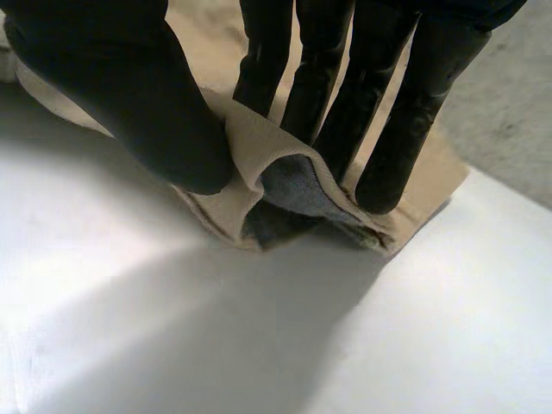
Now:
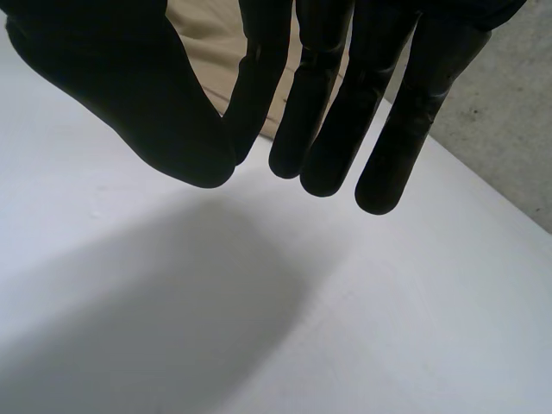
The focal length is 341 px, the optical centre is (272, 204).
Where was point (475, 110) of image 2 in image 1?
[509, 126]
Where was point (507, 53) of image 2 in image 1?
[535, 60]
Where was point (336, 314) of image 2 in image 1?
out of view
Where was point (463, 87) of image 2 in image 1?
[490, 103]
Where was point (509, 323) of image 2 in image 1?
out of view
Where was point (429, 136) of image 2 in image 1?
[460, 161]
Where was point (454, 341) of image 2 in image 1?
out of view
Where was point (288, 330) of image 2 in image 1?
out of view
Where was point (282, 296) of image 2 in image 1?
out of view
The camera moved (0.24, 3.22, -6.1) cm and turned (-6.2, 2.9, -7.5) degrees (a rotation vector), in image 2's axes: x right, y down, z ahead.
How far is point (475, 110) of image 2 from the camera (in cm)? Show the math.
In image 1: (509, 126)
Lens distortion: small
Without the rotation = (509, 126) rotated by (6.2, -2.9, 7.5) degrees = (500, 120)
Parallax in x = 500 − 475 = 25 px
Pixels from centre = 500 − 272 = 228 px
Depth = (focal length × move right − pixels from centre × move ahead) / parallax = (341 × 0.24 − 228 × (-6.1)) / 25 = (81.84 − (-1390.8)) / 25 = 1472.64 / 25 = 58.9 cm
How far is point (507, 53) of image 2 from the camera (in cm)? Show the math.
In image 1: (535, 60)
Lens distortion: small
Without the rotation = (535, 60) rotated by (6.2, -2.9, 7.5) degrees = (539, 57)
Parallax in x = 539 − 507 = 32 px
Pixels from centre = 539 − 272 = 267 px
Depth = (focal length × move right − pixels from centre × move ahead) / parallax = (341 × 0.24 − 267 × (-6.1)) / 32 = (81.84 − (-1628.7)) / 32 = 1710.54 / 32 = 53.5 cm
